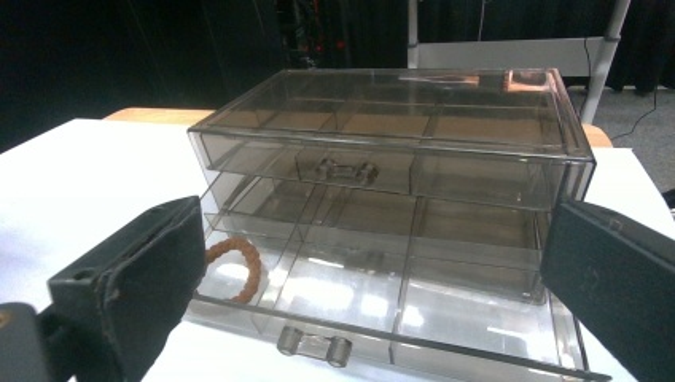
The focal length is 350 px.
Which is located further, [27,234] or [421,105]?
[27,234]

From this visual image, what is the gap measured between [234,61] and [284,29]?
602mm

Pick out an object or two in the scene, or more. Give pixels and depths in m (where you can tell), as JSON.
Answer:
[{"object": "top drawer", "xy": [382, 163], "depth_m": 0.195}, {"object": "brown braided ring", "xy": [239, 266]}]

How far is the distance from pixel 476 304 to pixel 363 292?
0.072 metres

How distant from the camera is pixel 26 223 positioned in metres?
0.355

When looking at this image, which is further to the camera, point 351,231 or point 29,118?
point 29,118

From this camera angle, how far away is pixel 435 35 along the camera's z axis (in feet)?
6.172

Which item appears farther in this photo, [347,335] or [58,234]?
[58,234]

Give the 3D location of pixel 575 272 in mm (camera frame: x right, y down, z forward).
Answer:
(56, 19, 80)

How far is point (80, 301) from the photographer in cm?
5.4

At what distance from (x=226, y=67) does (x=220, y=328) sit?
1.426 m

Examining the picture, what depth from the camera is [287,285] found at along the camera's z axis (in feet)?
0.810

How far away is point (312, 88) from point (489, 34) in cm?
183.9

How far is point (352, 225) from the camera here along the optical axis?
226mm

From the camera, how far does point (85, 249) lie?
12.16 inches

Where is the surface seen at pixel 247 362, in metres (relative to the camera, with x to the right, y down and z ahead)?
(-0.053, 0.102, 0.205)

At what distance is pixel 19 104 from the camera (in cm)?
114.0

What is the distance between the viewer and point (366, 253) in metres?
0.236
